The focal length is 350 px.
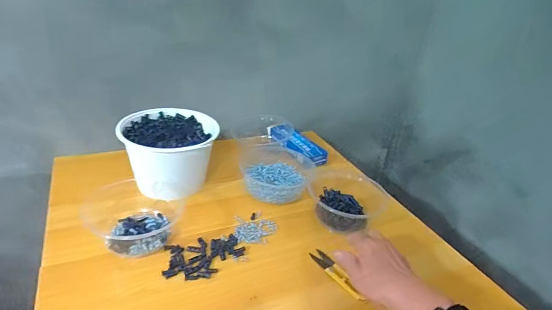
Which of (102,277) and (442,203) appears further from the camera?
(442,203)

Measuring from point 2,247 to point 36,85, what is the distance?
399 mm

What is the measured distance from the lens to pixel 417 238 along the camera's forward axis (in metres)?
0.61

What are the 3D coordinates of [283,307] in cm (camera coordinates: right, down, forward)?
(1.0, 19.9, 45.0)

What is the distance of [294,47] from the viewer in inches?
52.32

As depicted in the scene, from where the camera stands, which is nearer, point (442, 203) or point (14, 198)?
point (14, 198)

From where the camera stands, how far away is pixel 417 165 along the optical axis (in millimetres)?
1014

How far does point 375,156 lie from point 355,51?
357mm

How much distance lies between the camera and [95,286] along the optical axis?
1.422 ft

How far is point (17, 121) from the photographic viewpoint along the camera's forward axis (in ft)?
2.09

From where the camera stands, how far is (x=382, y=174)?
113.6 centimetres

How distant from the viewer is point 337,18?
3.888 ft

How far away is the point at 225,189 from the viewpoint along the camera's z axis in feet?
2.22

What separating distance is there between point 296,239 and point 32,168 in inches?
20.99

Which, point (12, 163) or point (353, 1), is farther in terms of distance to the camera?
point (353, 1)

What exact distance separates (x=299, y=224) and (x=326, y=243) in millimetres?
61

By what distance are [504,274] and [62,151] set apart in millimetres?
1057

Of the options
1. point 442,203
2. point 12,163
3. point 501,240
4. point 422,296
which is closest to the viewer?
point 422,296

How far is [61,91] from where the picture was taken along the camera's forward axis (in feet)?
2.17

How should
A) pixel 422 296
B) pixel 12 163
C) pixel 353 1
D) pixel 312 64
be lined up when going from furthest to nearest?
pixel 312 64
pixel 353 1
pixel 12 163
pixel 422 296

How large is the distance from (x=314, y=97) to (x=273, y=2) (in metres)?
0.39

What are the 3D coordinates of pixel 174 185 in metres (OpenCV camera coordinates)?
(-0.181, 0.055, 0.617)

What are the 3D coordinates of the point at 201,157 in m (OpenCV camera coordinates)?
(-0.134, 0.005, 0.623)
